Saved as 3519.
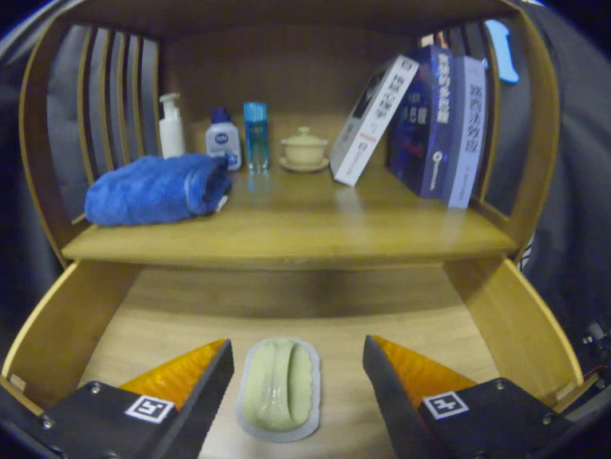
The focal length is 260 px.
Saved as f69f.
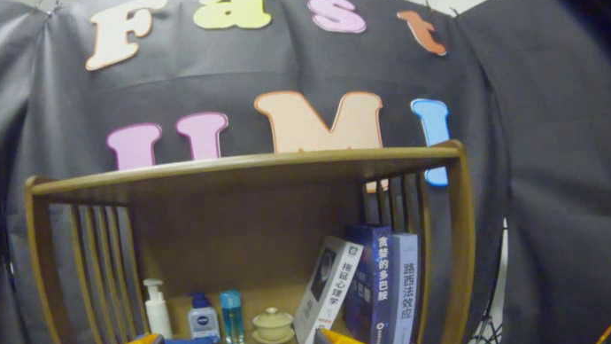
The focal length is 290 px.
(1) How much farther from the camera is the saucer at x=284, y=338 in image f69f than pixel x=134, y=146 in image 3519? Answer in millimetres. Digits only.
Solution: 126
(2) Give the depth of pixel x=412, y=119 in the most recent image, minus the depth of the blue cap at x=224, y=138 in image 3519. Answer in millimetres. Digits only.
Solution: 434
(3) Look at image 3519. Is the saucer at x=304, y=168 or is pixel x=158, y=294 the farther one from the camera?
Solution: saucer at x=304, y=168
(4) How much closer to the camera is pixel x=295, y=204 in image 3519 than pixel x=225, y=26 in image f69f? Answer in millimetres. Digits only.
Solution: 457
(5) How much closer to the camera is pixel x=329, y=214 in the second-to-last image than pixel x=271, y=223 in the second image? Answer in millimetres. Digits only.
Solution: 338
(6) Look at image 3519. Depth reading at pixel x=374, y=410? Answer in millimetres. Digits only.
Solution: 179
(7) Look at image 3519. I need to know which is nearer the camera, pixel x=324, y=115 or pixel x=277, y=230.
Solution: pixel x=277, y=230
